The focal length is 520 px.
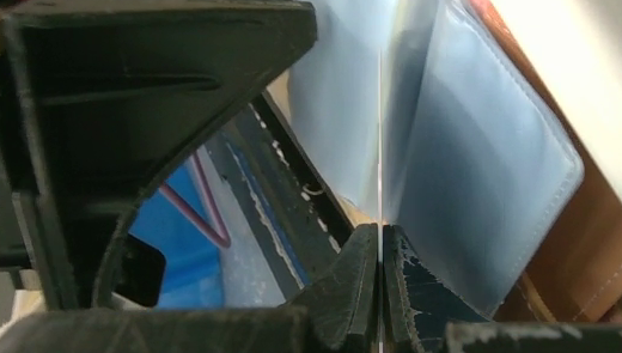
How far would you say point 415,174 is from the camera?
0.153 m

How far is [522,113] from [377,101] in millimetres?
57

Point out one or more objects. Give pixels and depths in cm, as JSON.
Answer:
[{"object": "sleeves", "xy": [481, 176], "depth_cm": 12.6}]

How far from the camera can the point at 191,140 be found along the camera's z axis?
171 mm

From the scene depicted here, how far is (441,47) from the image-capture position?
128mm

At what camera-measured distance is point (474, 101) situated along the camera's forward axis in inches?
4.80

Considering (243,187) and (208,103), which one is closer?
(208,103)

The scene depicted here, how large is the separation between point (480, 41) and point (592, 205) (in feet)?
0.146

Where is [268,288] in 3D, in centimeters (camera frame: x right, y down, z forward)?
(-2.9, 8.2, 39.4)

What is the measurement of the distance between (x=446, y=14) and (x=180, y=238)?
470mm

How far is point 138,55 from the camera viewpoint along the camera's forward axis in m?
0.156

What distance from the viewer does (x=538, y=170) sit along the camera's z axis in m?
0.107

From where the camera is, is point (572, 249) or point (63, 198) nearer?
point (572, 249)

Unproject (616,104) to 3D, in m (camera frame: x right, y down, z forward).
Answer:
(0.031, -0.007, 0.048)

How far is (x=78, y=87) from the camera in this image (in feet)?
0.513

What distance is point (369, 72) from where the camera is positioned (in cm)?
15.7

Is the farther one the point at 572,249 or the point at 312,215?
the point at 312,215

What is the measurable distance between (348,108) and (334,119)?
1.3cm
